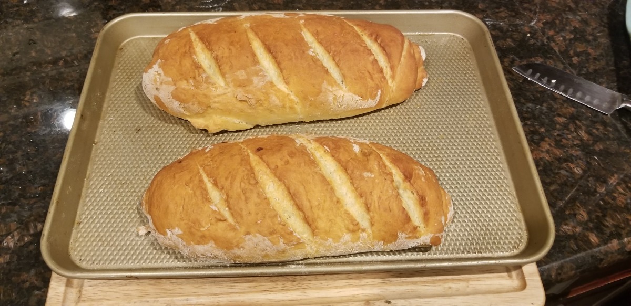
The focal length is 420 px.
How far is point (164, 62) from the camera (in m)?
0.423
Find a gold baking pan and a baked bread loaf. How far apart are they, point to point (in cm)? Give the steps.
Gold baking pan: at (413, 128), depth: about 44.9 cm
Baked bread loaf: at (295, 200), depth: about 35.1 cm
Offset across the image: about 13.7 cm
Depth offset = 44.9 - 35.1 = 9.8 cm
Straight-line distance = sqrt(offset across the image^2 + depth offset^2) = sqrt(13.7^2 + 9.8^2) = 16.8 cm
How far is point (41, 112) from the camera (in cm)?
45.5
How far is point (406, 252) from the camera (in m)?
0.384
